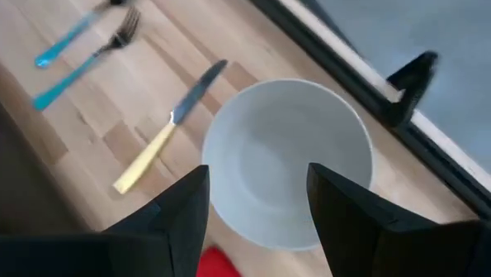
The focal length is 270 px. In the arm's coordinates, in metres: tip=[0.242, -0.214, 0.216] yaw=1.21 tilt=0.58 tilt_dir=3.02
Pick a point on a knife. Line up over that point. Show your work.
Knife: at (139, 165)
Spot straight below the gripper: (267, 180)
Error right in the picture ~ -0.156 m
Error up in the picture ~ 0.016 m
Picture right, in the arm's axes = (cos(yaw), sin(yaw)) = (cos(1.21), sin(1.21)) = (0.353, 0.936)
Picture up, in the arm's axes = (-sin(yaw), cos(yaw)) = (-0.936, 0.353)
Move = error right * picture right + error up * picture up = -0.156 * (0.353, 0.936) + 0.016 * (-0.936, 0.353) = (-0.070, -0.140) m
New position = tip + move = (0.242, -0.214) + (-0.070, -0.140) = (0.172, -0.354) m
Distance to move = sqrt((-0.070)**2 + (-0.140)**2) = 0.157 m
Lined up before the move (within 0.02 m)? 0.157 >= 0.02, so no
